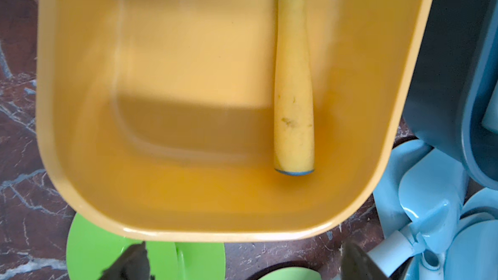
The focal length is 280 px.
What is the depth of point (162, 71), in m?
0.175
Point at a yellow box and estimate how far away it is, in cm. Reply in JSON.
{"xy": [158, 1], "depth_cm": 16.7}
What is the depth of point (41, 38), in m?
0.101
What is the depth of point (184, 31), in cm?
17.3
